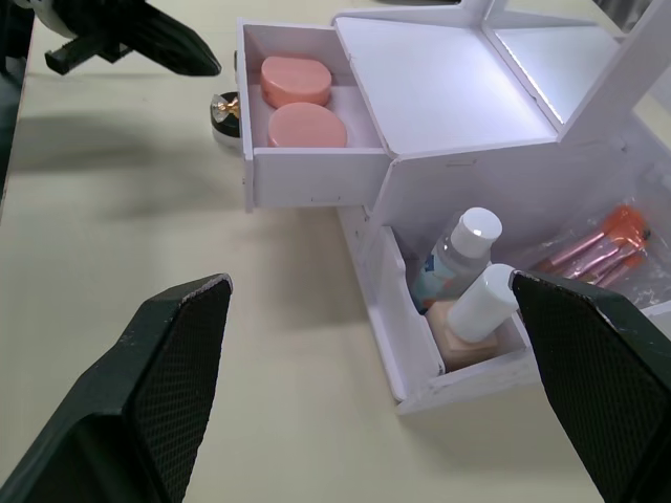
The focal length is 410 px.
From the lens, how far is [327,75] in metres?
0.32

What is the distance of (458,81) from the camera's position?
29.5cm

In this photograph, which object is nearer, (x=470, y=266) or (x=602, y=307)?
(x=602, y=307)

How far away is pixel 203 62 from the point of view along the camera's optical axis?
0.948 ft

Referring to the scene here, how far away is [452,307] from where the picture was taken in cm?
23.3

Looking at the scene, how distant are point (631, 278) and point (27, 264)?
0.42 metres

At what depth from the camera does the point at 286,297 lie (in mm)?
309

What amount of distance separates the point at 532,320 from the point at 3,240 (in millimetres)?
355

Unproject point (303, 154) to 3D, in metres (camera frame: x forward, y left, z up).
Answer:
(0.232, 0.018, 0.053)

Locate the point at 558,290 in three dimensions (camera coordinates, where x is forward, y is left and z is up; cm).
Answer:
(8.3, -4.6, -0.9)

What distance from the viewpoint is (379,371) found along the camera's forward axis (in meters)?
0.29

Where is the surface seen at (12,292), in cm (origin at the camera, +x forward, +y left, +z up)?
(27.8, 22.2, -3.1)

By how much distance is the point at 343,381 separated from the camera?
28.1 cm

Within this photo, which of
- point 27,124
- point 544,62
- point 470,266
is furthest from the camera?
point 27,124

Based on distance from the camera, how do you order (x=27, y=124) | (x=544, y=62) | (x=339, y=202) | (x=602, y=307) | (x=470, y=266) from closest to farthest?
(x=602, y=307), (x=470, y=266), (x=339, y=202), (x=544, y=62), (x=27, y=124)

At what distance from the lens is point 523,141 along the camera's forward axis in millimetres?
253

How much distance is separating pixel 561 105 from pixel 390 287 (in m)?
0.17

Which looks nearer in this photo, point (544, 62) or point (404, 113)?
point (404, 113)

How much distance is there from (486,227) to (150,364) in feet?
0.66

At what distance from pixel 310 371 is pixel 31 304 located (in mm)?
195

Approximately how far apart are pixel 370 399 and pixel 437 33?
0.29m

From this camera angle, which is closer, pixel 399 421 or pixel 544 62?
pixel 399 421

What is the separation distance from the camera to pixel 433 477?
0.26 m
